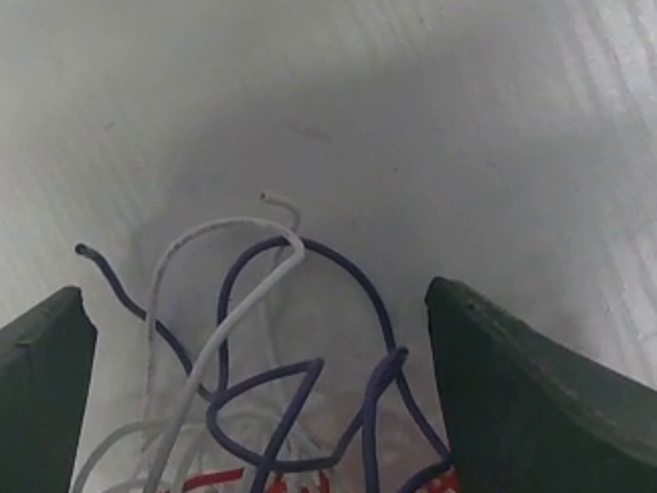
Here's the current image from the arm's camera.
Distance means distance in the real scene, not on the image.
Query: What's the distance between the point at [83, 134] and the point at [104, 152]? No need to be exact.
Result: 6 mm.
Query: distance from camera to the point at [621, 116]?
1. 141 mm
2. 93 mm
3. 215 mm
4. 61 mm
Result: 1
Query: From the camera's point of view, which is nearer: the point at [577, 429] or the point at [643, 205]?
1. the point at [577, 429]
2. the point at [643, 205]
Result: 1
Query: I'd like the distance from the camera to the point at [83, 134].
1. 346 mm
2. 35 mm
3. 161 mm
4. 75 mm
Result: 3
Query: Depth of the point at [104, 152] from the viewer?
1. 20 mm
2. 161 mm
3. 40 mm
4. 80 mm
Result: 2
